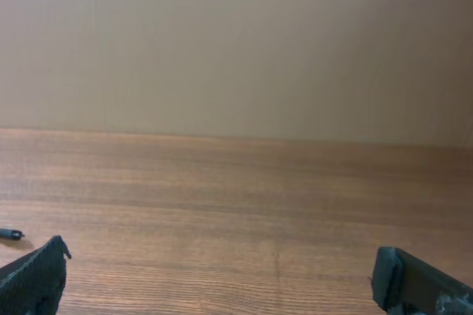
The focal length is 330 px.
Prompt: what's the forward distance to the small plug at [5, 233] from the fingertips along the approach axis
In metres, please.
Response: 0.208 metres

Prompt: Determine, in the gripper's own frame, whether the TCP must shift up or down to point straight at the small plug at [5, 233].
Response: down

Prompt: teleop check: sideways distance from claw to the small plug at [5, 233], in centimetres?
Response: 24.3 centimetres left

